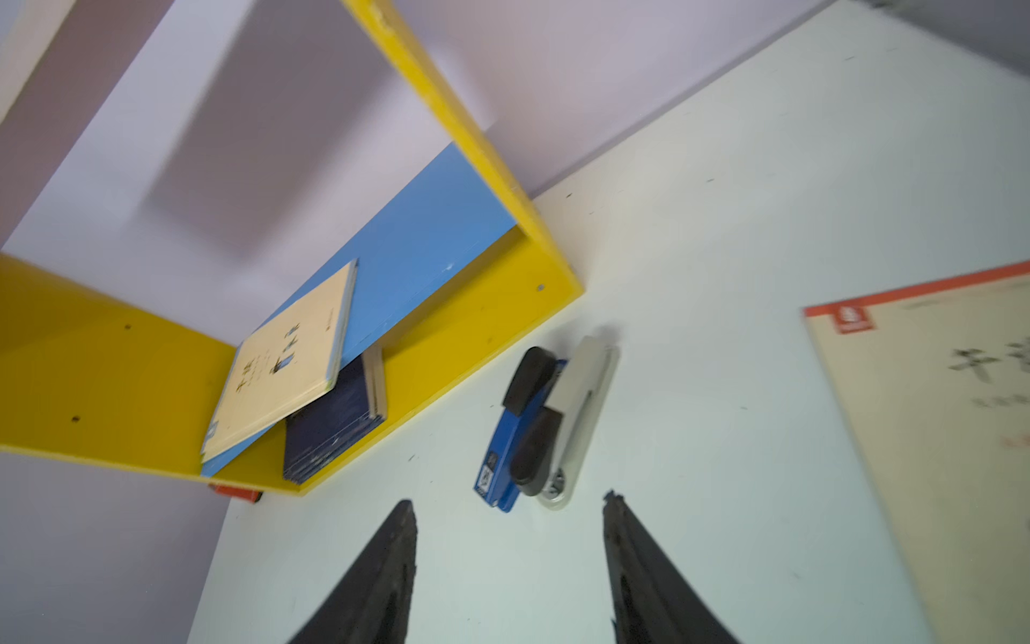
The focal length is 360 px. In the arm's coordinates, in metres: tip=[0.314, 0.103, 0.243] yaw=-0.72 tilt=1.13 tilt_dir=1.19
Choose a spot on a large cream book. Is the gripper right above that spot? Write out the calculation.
Large cream book: at (924, 352)
Where the gripper would land: (698, 544)
Error right in the picture ≈ 0.159 m
Error up in the picture ≈ 0.097 m
Picture right, in the arm's axes = (cos(yaw), sin(yaw)) = (cos(-0.72), sin(-0.72)) = (0.752, -0.659)
Picture up, in the arm's axes = (-sin(yaw), cos(yaw)) = (0.659, 0.752)
Move = error right × picture right + error up × picture up = 0.159 × (0.752, -0.659) + 0.097 × (0.659, 0.752) = (0.183, -0.032) m
New position = tip + move = (0.314, 0.103) + (0.183, -0.032) = (0.497, 0.071) m
Length of the move = √(0.183² + (-0.032)²) = 0.186 m
Lined up (within 0.02 m)? 0.186 ≥ 0.02, so no
